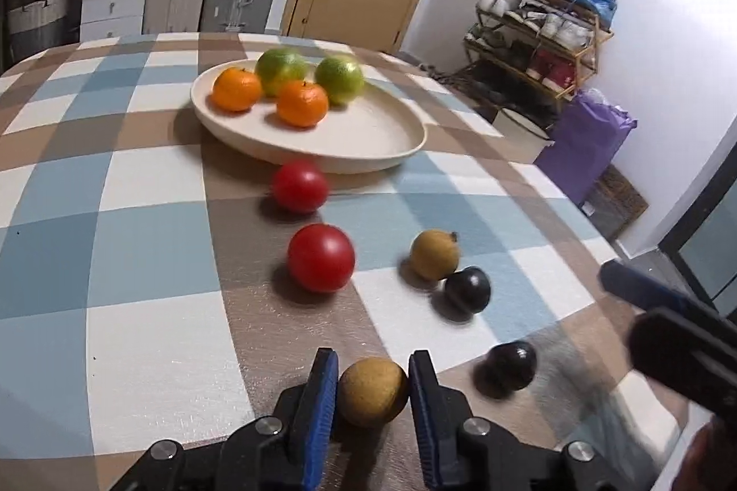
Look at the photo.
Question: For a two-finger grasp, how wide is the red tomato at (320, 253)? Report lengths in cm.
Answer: Roughly 3.6 centimeters.

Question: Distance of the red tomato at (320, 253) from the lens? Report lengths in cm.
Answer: Roughly 18.0 centimeters.

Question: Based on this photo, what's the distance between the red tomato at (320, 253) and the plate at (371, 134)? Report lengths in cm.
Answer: Roughly 21.6 centimeters.

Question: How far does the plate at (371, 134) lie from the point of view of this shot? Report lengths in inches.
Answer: Roughly 13.8 inches.

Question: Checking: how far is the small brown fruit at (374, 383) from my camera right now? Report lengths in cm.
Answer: Roughly 12.6 centimeters.

